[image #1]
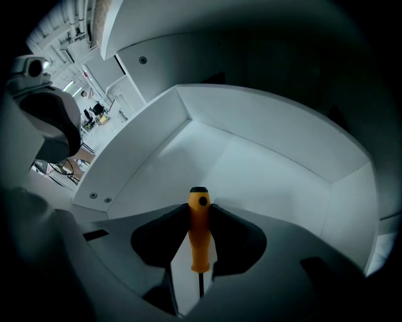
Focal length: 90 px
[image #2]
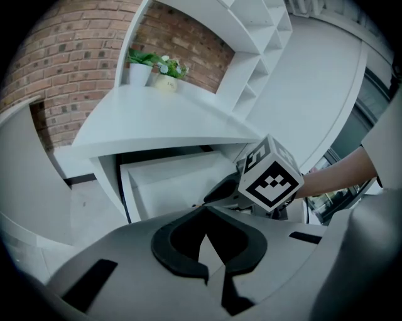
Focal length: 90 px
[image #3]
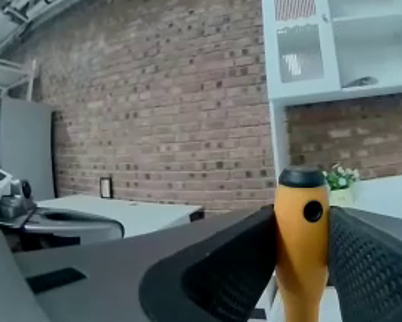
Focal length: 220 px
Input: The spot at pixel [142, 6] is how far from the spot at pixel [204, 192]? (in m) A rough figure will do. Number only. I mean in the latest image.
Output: 1.44
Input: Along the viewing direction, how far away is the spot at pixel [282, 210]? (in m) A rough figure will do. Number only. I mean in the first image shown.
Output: 0.09
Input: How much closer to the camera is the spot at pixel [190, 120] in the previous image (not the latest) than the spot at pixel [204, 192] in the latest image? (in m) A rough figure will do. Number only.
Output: 1.26
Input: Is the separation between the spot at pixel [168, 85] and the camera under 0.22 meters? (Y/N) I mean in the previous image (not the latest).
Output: N
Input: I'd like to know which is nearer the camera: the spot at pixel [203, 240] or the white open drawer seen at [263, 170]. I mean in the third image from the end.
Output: spot at pixel [203, 240]
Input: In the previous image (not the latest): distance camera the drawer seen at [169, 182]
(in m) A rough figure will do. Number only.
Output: 0.28
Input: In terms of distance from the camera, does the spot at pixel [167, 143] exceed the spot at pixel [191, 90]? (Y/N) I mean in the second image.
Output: N
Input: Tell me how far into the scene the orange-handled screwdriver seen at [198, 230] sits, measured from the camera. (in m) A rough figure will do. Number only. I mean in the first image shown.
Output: 0.09
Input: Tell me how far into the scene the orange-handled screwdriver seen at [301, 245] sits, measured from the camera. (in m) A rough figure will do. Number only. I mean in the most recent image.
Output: 0.10
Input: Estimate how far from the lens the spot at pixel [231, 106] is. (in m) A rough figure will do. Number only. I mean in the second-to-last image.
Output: 0.66
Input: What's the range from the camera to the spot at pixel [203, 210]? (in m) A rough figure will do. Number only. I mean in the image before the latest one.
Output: 0.10
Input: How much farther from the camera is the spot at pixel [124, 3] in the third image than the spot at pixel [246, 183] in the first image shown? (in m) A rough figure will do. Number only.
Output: 1.57
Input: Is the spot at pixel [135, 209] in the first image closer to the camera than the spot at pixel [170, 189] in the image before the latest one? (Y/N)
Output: Y
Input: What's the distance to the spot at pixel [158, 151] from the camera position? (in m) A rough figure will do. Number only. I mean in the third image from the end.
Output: 0.19
